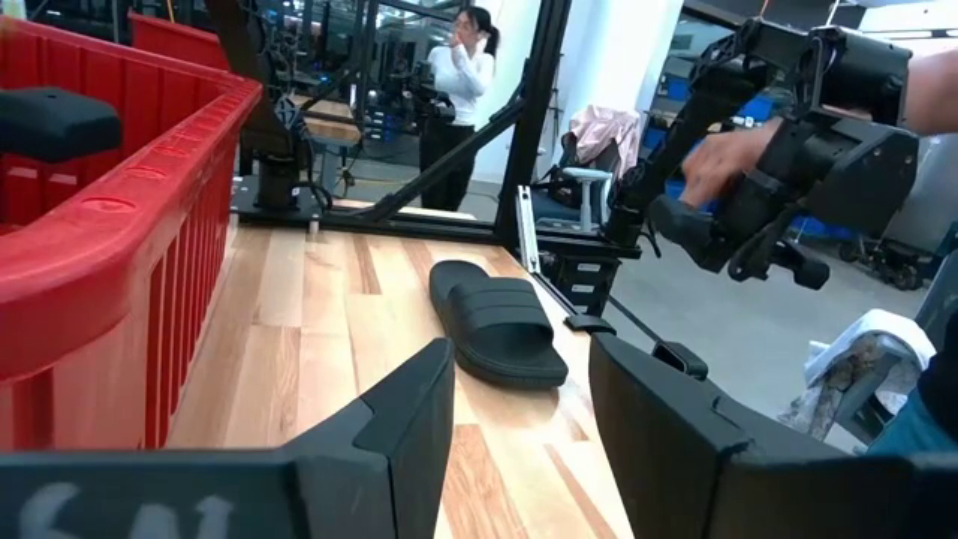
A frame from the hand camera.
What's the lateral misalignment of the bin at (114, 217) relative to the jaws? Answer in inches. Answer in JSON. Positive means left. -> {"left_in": 3.3}
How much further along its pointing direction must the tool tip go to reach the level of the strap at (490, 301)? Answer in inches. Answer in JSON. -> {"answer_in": 13.6}
